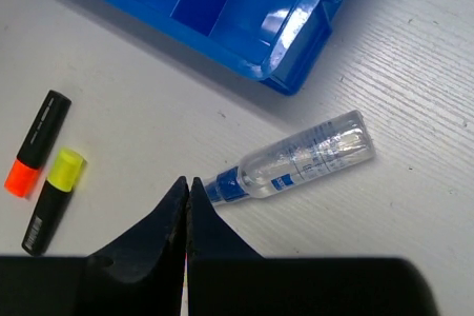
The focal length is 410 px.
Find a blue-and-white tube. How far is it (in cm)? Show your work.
Location: (301, 157)
Endpoints: (279, 141), (296, 185)
Size in the image = sqrt((296 - 279)**2 + (185 - 141)**2) = 47 px
True size ~ 3.2 cm
Distance = focal length * true size / size in the image = 410 * 3.2 / 47 = 27.9 cm
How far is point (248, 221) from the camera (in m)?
0.31
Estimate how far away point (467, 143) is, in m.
0.26
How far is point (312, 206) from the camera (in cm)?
29.1
